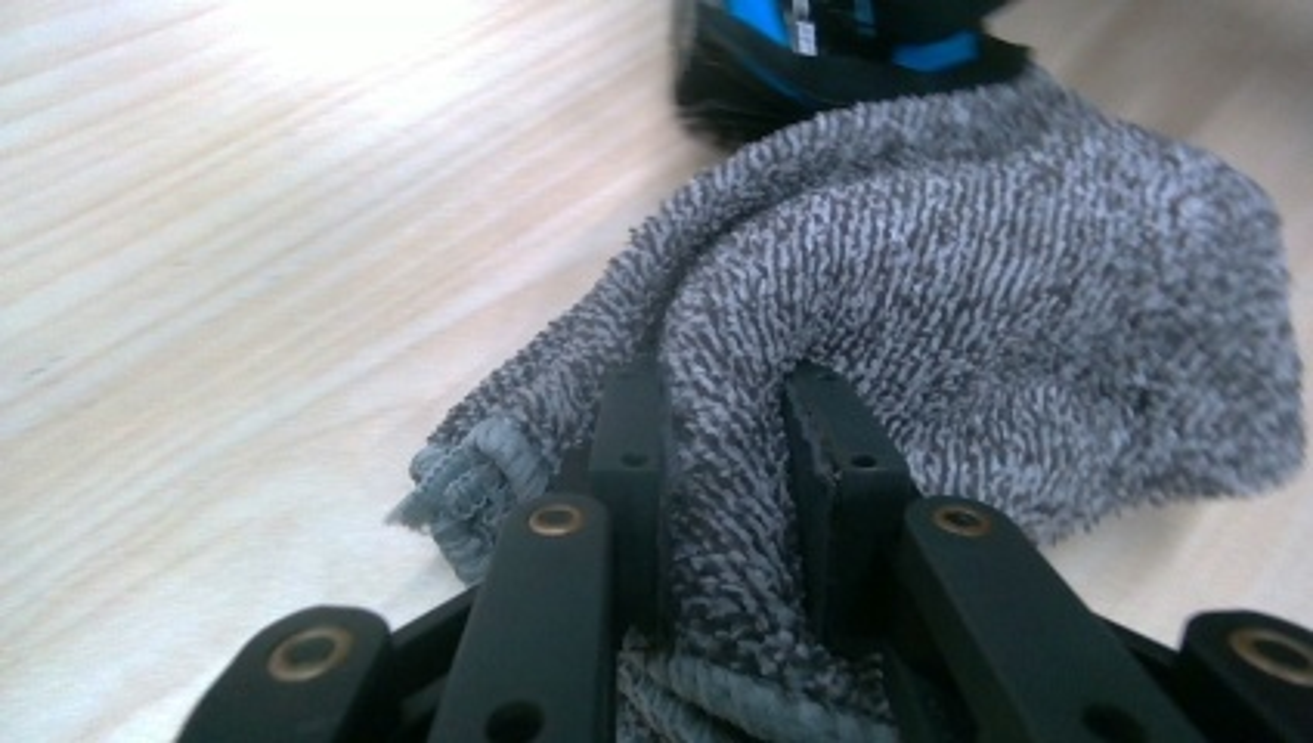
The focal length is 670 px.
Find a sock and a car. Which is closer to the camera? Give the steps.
Sock: pixel (992, 292), depth ≈ 10.1 cm
Car: pixel (837, 38), depth ≈ 13.2 cm
Comparison: 10.1 < 13.2
Answer: sock
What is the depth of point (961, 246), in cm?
10.2
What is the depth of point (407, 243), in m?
0.137
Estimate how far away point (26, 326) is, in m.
0.121
